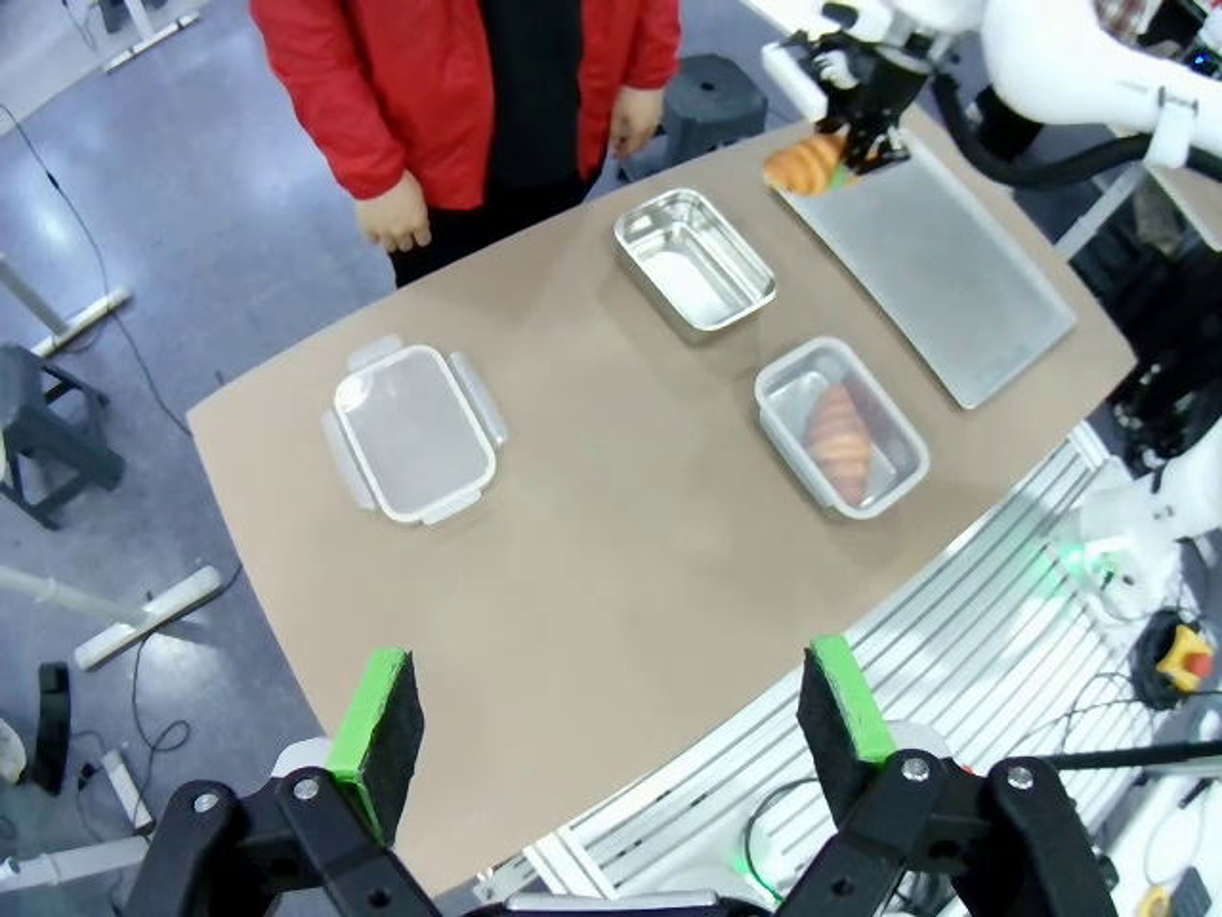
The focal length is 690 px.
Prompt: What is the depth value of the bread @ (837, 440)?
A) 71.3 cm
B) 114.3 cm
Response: A

